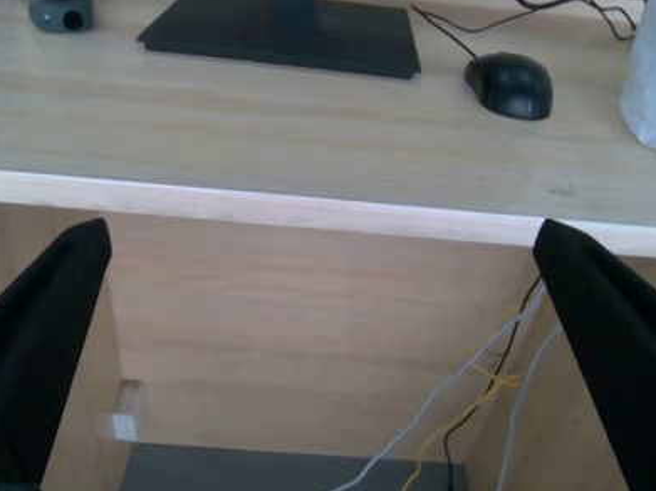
Operator: Given the spot at (275, 37) and the spot at (440, 215), return the one closer to the camera.
Robot: I'd say the spot at (440, 215).
Operator: Given the spot at (628, 171) and the spot at (302, 217), return the one closer to the camera.
Robot: I'd say the spot at (302, 217).
Operator: Given the spot at (450, 341) and the spot at (72, 165), return the one closer to the camera.
Robot: I'd say the spot at (72, 165).
Operator: How distant is the spot at (302, 217) from the spot at (450, 341) in inches?
Robot: That's roughly 29.0in.
Operator: Checking: how far is the spot at (364, 356) from my camera right now in inches?
Robot: Maybe 38.3in.
